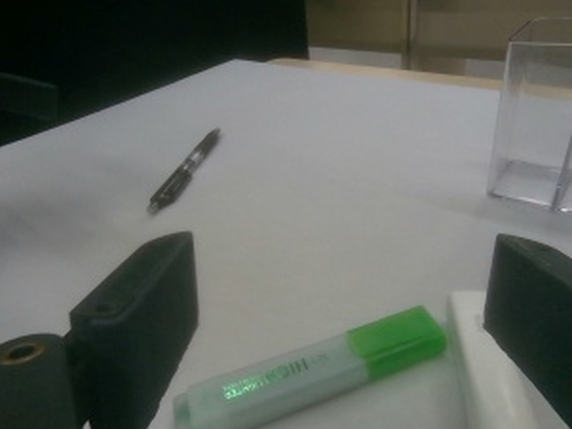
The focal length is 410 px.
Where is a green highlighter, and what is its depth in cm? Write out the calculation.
Pixel: (232, 403)
Opposite edges: (175, 424), (436, 325)
Apparent size = sqrt((436 - 175)^2 + (424 - 325)^2) = 279 px
Actual size ≈ 11.9 cm
Depth = focal length * actual size / apparent size = 410 * 11.9 / 279 = 17.5 cm
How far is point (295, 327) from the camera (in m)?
0.215
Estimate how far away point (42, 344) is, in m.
0.061
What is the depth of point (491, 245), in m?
0.246
